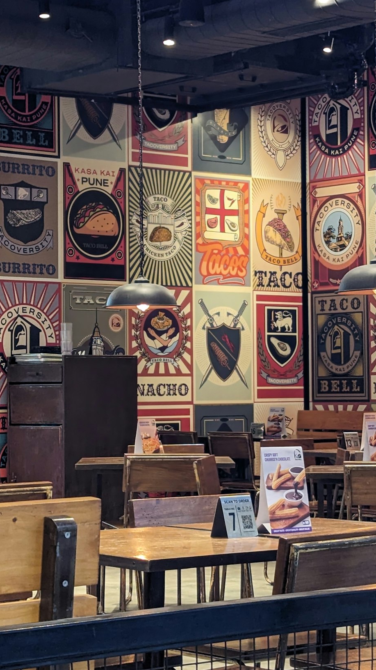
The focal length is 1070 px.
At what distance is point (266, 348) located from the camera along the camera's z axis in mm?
10927

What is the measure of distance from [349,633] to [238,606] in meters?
3.94

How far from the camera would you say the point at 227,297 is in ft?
35.1

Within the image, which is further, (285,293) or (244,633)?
(285,293)

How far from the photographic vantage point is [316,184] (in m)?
11.2

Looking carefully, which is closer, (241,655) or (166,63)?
(241,655)

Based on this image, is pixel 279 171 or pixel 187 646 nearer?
pixel 187 646

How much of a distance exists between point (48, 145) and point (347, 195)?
3.19m

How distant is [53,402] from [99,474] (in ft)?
4.26

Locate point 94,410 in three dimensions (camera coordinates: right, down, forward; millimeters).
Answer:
(-779, 626, 8878)

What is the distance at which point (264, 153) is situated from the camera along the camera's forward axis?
11.0m

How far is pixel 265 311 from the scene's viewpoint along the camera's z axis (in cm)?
1097

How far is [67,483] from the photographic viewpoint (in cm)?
859

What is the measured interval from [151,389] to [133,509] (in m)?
5.93

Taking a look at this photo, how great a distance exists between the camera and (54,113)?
960 centimetres

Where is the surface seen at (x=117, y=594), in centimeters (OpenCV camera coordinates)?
(-44, 161, 666)

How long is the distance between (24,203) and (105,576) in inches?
139

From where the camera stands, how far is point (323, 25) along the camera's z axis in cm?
757

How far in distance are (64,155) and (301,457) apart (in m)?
6.36

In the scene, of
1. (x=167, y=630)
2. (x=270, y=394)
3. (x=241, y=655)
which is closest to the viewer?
(x=167, y=630)

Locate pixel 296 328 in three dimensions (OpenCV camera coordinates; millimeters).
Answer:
(1137, -64, 11199)

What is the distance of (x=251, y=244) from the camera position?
1091 cm

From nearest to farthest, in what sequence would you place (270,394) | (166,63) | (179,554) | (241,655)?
(241,655) → (179,554) → (166,63) → (270,394)
